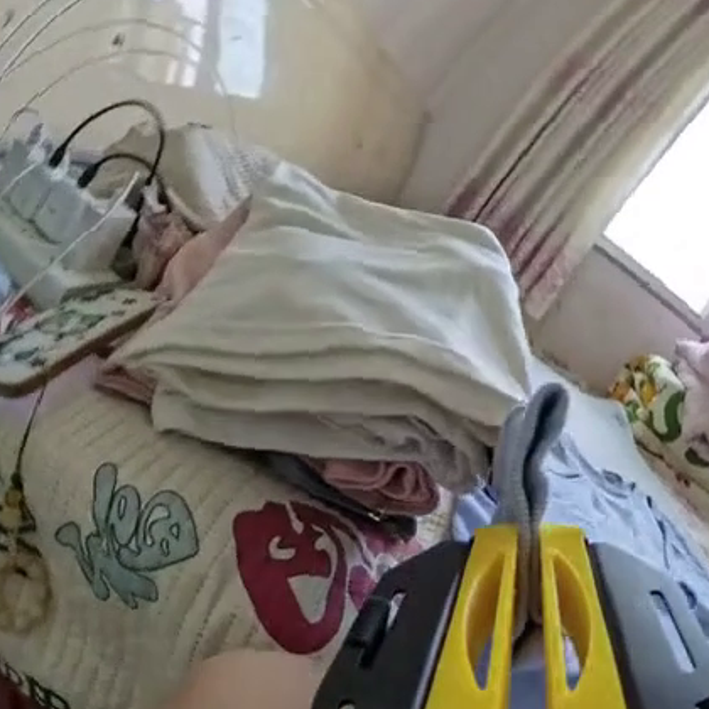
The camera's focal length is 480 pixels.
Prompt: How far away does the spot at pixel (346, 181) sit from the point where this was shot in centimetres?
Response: 180.8 cm

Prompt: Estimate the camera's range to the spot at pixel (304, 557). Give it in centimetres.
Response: 31.7 cm

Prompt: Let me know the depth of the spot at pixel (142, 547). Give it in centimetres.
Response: 28.7 cm

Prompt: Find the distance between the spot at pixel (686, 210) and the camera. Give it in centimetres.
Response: 205.8 cm

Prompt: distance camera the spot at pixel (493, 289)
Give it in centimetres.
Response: 45.4 cm

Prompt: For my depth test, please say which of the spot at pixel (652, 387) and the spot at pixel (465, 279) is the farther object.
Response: the spot at pixel (652, 387)

